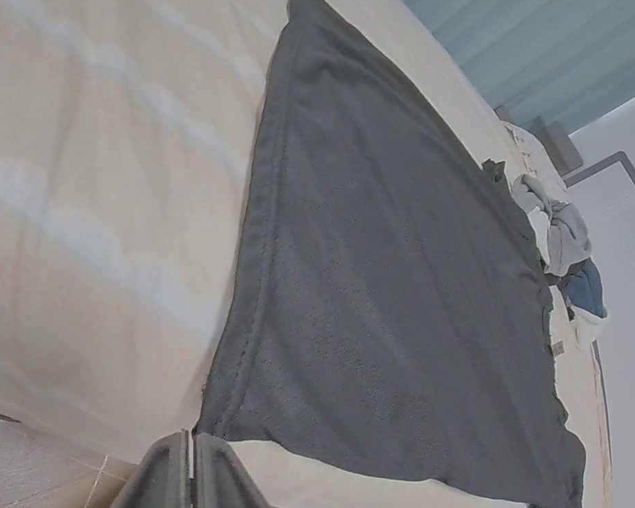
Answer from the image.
depth excess of the spot at pixel (x=342, y=35) over the spot at pixel (x=112, y=431)	21 centimeters.
further back: the spot at pixel (x=99, y=495) or the spot at pixel (x=166, y=92)	The spot at pixel (x=99, y=495).
distance the spot at pixel (x=170, y=330) to the spot at pixel (x=268, y=315)	4 centimeters.
depth reading for the spot at pixel (x=268, y=315)	14 centimeters.
the spot at pixel (x=170, y=330) depth	11 centimeters.
camera-to-spot at pixel (x=164, y=110) distance	14 centimeters.
